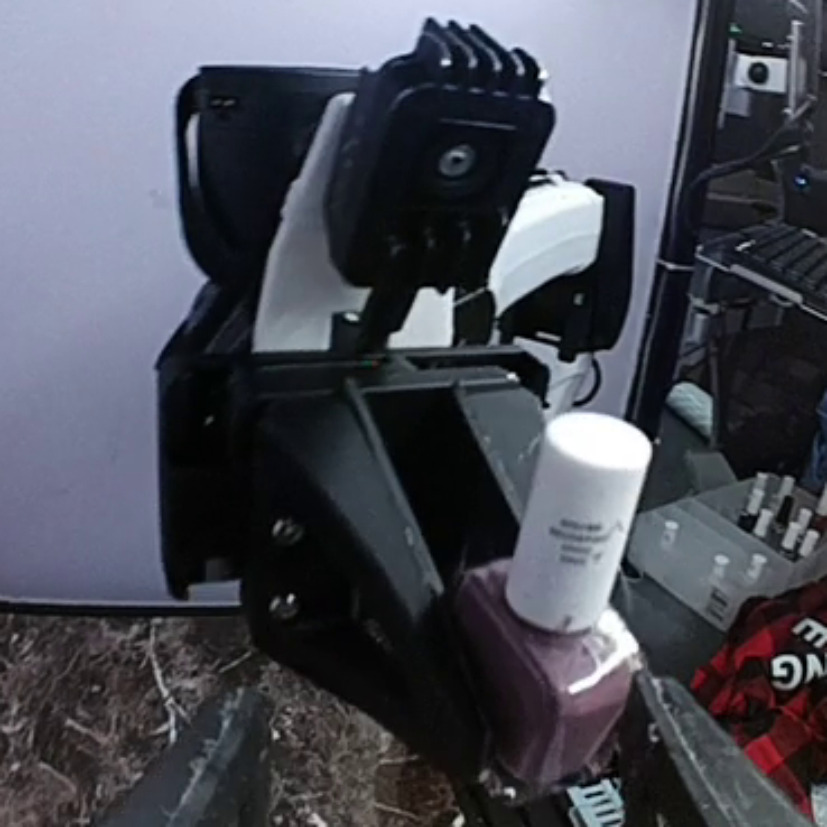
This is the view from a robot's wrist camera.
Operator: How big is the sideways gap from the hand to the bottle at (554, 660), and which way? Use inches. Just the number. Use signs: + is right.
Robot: 0.6
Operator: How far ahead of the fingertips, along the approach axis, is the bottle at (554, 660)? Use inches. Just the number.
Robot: 0.6
